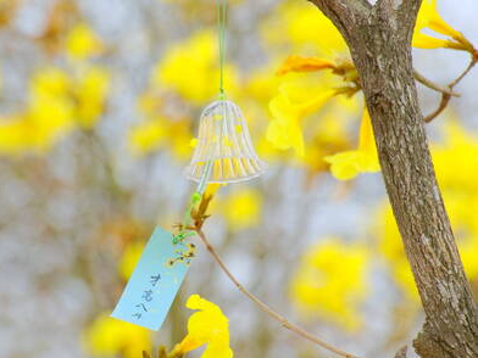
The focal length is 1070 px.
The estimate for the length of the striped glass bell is 6.6 cm.
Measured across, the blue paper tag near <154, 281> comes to 3.6 cm.
